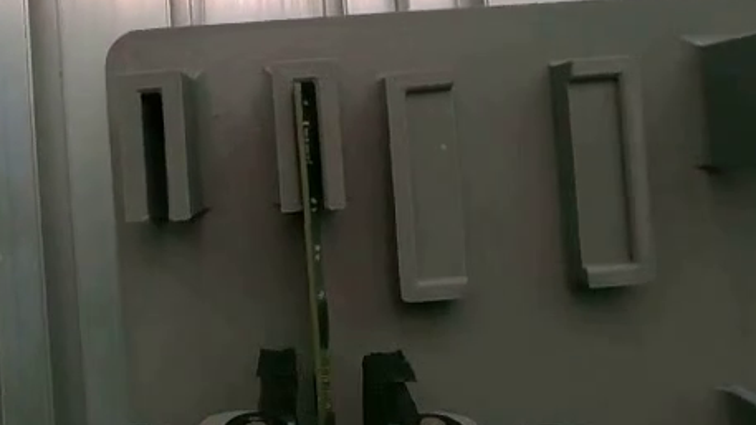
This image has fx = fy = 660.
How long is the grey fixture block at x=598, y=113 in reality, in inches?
2.3 inches or so.
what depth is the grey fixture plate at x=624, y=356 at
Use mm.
Looks like 174 millimetres.
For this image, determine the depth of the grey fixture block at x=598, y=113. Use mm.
That's 167 millimetres.
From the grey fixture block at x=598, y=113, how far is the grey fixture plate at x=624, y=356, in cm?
It's about 6.6 centimetres.
